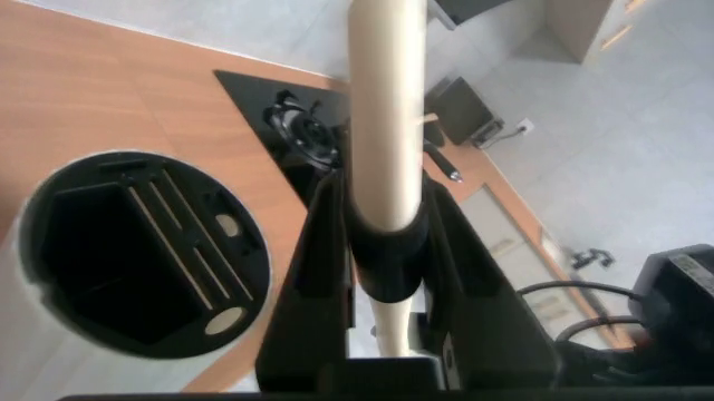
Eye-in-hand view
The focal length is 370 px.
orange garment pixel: no orange garment visible
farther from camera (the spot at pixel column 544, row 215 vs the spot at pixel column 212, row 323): the spot at pixel column 544, row 215
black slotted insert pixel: column 146, row 256
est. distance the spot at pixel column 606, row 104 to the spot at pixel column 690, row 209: 1.8 ft
